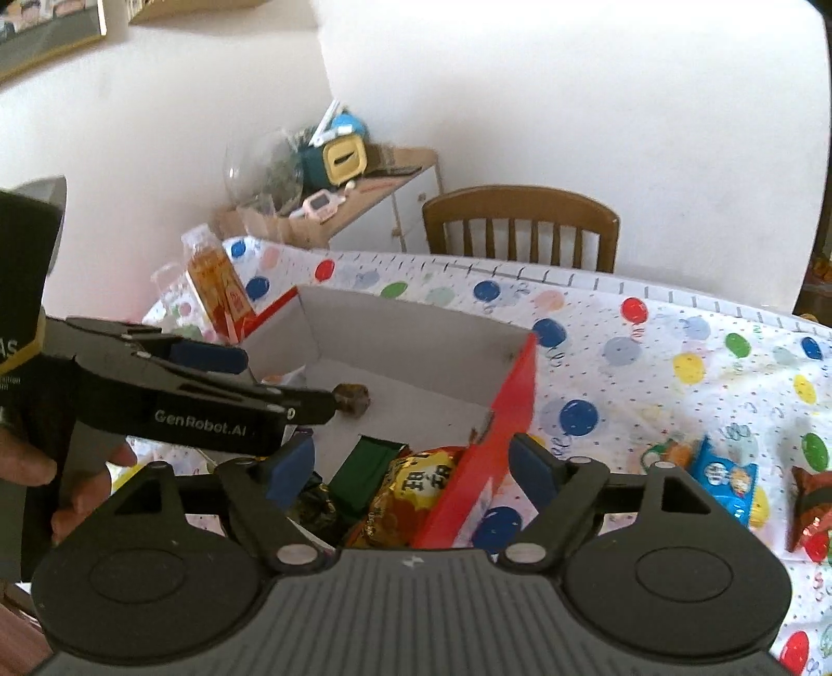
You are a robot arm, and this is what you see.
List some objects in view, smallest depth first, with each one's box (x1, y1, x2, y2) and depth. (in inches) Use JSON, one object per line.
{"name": "brown wrapped candy", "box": [348, 447, 465, 548], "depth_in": 9.8}
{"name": "brown wrapped candy", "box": [662, 440, 694, 470], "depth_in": 9.8}
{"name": "dark green package", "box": [329, 436, 409, 524], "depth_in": 12.4}
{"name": "brown wrapped candy", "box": [333, 384, 371, 418], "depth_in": 15.1}
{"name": "red and white box", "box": [239, 286, 536, 549], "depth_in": 15.2}
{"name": "orange plastic bottle", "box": [181, 225, 255, 344], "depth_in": 18.8}
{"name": "clear plastic container", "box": [151, 263, 188, 332], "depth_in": 19.4}
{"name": "wooden chair", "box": [423, 186, 619, 273], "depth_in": 29.8}
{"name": "clear plastic container", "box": [224, 129, 304, 216], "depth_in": 33.7}
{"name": "white cabinet", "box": [329, 166, 440, 254], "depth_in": 38.2}
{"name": "yellow square container", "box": [322, 134, 367, 186], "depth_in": 38.7}

